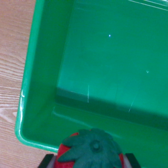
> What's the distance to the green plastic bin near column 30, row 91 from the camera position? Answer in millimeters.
210 millimeters
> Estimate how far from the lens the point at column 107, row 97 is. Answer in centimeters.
29.4 centimeters
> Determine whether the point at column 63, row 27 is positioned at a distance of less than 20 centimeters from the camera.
No
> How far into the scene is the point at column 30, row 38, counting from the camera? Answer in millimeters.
192 millimeters
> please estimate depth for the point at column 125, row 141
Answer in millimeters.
259 millimeters
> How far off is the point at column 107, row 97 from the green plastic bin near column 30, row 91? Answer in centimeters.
12.0 centimeters
